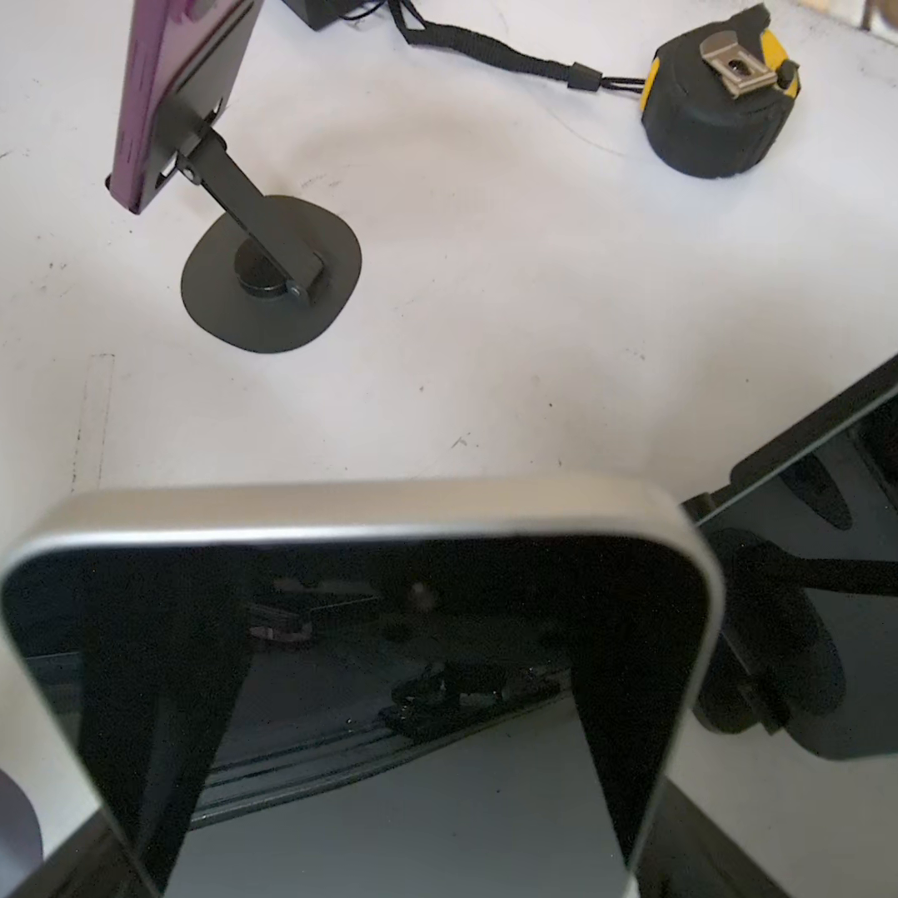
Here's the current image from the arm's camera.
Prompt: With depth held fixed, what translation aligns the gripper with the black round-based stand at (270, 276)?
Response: left by 0.056 meters, up by 0.051 meters

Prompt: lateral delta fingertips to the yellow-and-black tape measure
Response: right by 0.143 meters

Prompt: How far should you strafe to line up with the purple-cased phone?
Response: left by 0.064 meters

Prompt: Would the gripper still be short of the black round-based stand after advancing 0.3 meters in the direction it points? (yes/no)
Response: no

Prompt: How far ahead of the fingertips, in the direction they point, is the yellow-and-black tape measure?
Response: about 0.234 meters

